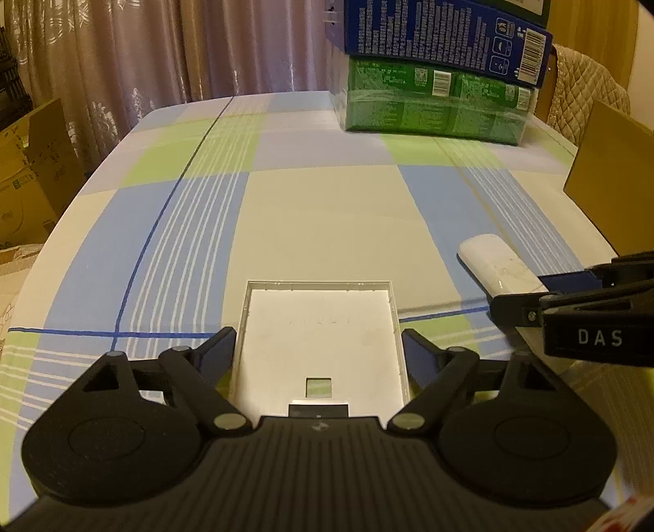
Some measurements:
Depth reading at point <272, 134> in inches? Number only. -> 13.3
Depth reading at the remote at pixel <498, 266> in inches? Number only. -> 6.8
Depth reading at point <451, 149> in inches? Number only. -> 12.8
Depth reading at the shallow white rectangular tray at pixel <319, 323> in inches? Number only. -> 6.3
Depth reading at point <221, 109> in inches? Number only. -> 16.3
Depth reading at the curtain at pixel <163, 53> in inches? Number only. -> 36.9
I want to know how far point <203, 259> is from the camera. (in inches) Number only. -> 7.9
